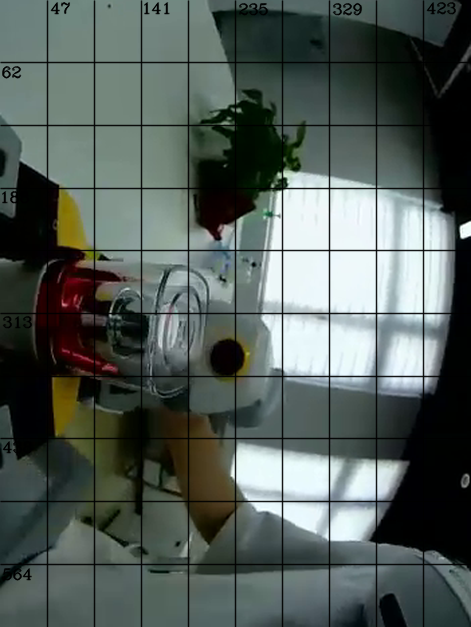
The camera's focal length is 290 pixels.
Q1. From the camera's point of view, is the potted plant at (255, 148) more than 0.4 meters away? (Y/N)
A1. Y

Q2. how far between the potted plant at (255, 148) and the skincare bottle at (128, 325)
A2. About 0.84 meters, straight-line.

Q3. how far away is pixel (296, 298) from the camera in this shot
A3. The camera is 2.35 meters from pixel (296, 298).

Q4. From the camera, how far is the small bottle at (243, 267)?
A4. Close to 1.46 meters.

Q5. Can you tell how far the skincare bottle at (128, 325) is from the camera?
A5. That's 0.08 meters.

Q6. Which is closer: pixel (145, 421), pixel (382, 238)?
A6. The nearer one is pixel (382, 238).

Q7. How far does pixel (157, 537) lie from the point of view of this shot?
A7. Roughly 1.99 meters from the viewpoint.

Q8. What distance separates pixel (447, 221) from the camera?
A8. Pixel (447, 221) sits about 2.08 meters away.

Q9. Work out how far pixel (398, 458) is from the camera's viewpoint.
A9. Roughly 2.22 meters.

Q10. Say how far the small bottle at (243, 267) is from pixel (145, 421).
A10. Roughly 1.95 meters in a straight line.

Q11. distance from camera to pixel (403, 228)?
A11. I'd say 2.16 meters.

